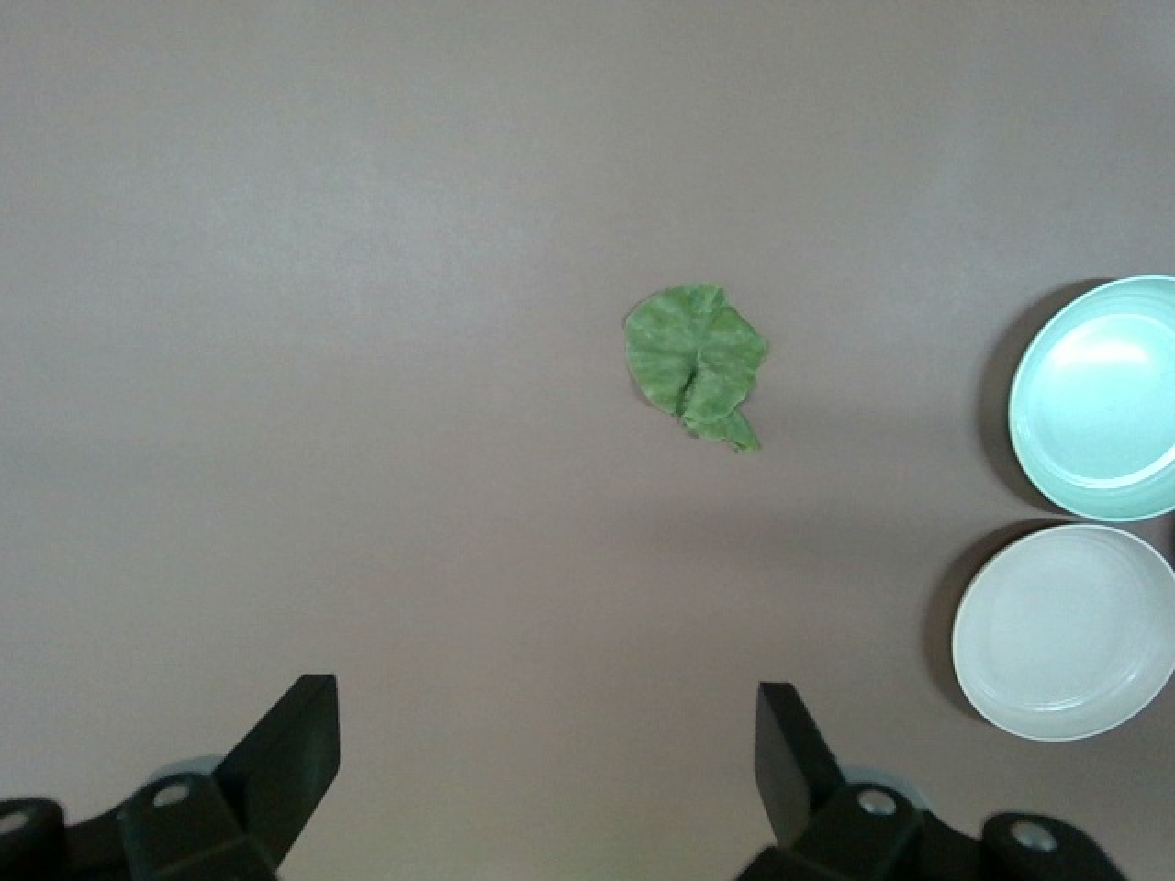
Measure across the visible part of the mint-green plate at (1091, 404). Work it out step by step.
True size ≈ 18.4 cm
Opposite edges: (1091, 290), (1091, 516)
Apparent size = 516 − 290 = 226 px
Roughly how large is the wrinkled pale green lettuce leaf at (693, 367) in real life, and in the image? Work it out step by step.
True size ≈ 11.6 cm
Opposite edges: (688, 429), (700, 285)
Apparent size = √((700 − 688)² + (429 − 285)²) = 144 px
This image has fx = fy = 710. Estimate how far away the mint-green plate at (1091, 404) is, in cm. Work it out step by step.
Distance from the camera = focal length × true size / apparent size = 710 × 18.4 / 226 = 57.8 cm
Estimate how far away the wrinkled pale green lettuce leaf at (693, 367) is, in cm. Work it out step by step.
Distance from the camera = focal length × true size / apparent size = 710 × 11.6 / 144 = 57.2 cm
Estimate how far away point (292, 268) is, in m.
0.568
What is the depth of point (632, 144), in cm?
55.1
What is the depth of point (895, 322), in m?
0.576
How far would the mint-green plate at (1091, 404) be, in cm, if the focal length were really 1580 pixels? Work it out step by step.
Distance from the camera = focal length × true size / apparent size = 1580 × 18.4 / 226 = 128.6 cm
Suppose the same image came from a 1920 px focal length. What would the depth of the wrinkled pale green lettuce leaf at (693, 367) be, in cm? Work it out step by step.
Distance from the camera = focal length × true size / apparent size = 1920 × 11.6 / 144 = 154.7 cm
